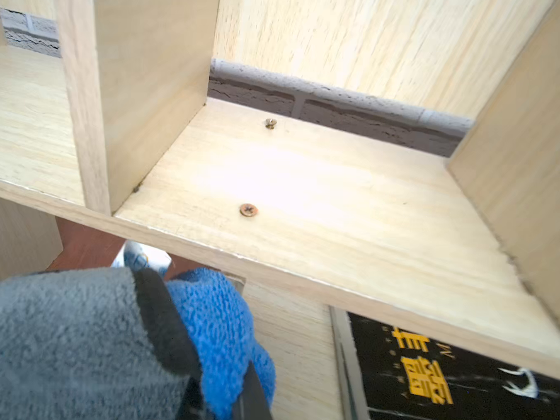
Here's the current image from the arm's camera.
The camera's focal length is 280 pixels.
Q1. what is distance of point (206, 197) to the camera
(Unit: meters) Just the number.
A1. 0.129

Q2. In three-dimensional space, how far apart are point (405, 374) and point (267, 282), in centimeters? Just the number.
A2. 15.2

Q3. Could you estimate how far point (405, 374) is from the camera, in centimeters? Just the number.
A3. 21.1

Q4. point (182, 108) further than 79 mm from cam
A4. yes

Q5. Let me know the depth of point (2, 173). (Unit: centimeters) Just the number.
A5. 10.5

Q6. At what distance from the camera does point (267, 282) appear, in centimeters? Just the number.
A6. 11.5

